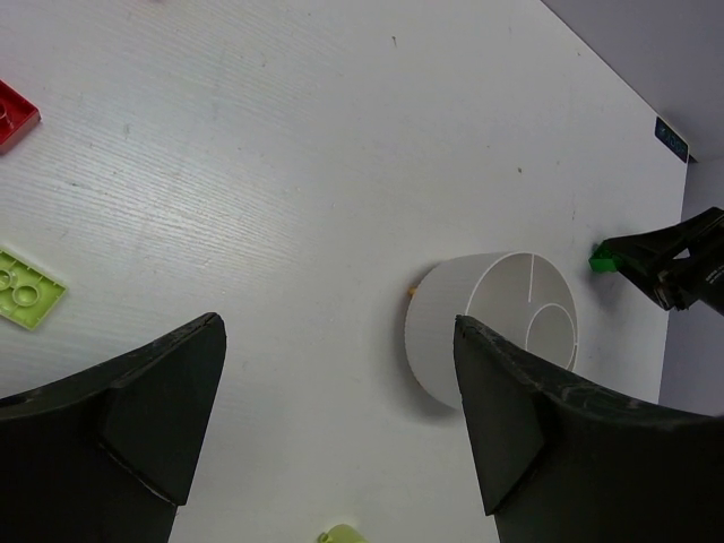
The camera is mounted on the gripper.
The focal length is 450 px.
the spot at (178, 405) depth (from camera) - 11 centimetres
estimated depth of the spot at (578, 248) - 57 centimetres
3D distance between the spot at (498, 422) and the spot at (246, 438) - 29 centimetres
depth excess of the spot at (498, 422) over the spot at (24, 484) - 4 centimetres
